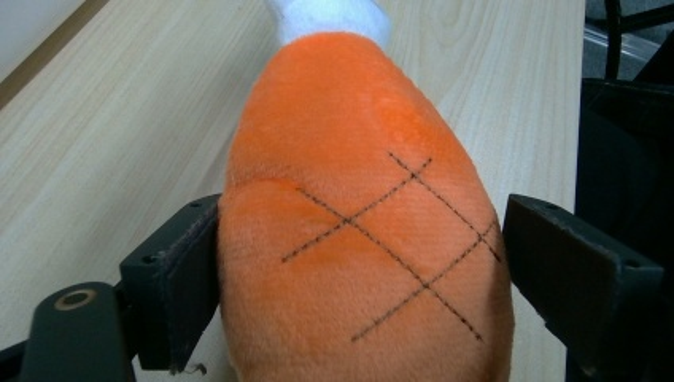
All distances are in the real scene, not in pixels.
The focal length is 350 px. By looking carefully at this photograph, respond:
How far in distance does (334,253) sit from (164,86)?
11.0cm

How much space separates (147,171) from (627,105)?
1.213 ft

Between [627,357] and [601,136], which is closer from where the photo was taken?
[627,357]

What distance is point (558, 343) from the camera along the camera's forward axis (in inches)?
4.77

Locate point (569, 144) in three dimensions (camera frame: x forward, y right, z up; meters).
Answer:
(0.152, 0.103, 0.021)

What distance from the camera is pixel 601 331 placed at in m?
0.063

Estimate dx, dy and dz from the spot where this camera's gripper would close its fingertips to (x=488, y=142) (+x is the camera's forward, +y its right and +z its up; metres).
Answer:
(0.033, 0.055, 0.028)

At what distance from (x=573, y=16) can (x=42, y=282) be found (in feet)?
0.855

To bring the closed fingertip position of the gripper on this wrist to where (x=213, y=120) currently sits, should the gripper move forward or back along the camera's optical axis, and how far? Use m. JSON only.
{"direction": "forward", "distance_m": 0.020}

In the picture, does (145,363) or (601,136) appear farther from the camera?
(601,136)

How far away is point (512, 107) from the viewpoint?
0.509 ft

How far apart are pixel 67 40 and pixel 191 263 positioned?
127mm

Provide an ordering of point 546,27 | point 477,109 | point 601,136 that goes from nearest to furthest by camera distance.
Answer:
point 477,109, point 546,27, point 601,136

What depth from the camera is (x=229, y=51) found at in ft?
0.480

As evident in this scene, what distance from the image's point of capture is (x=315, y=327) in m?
0.065

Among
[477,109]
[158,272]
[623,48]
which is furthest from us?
[623,48]

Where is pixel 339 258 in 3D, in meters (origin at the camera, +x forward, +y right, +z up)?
(0.068, 0.000, -0.013)

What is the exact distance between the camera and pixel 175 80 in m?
0.138

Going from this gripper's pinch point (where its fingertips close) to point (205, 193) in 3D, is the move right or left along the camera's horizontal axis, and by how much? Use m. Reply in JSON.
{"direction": "left", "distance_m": 0.057}

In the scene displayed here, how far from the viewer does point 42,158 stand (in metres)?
0.120

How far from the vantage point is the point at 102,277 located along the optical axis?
0.358 ft

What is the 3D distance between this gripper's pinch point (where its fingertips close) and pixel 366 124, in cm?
4.3

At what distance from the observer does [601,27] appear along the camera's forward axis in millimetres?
1167

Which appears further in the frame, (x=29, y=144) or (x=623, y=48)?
(x=623, y=48)

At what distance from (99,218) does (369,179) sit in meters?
0.098

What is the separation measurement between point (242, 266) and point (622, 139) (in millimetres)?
325

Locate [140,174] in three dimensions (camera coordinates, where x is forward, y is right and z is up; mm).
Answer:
(123, -70, 6)
